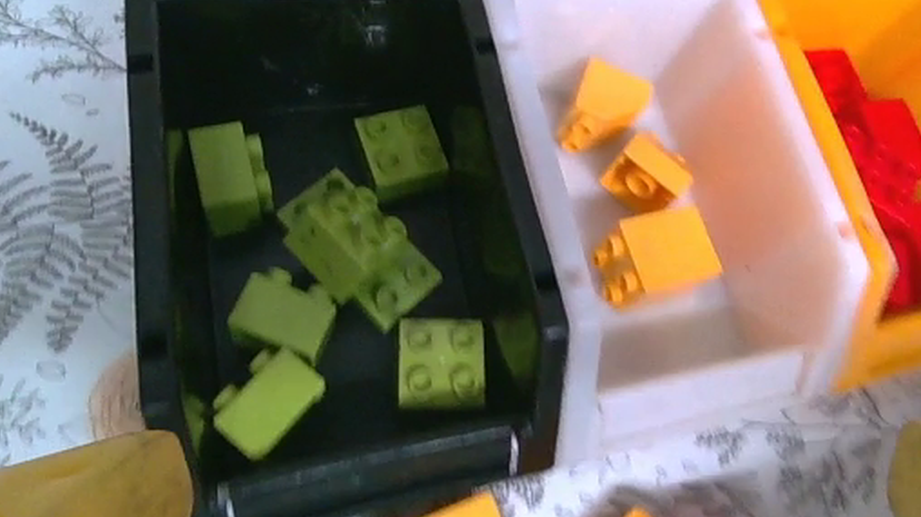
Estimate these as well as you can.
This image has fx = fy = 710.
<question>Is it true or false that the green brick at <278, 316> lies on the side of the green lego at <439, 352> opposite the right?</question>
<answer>true</answer>
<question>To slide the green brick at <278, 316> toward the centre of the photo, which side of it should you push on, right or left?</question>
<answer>left</answer>
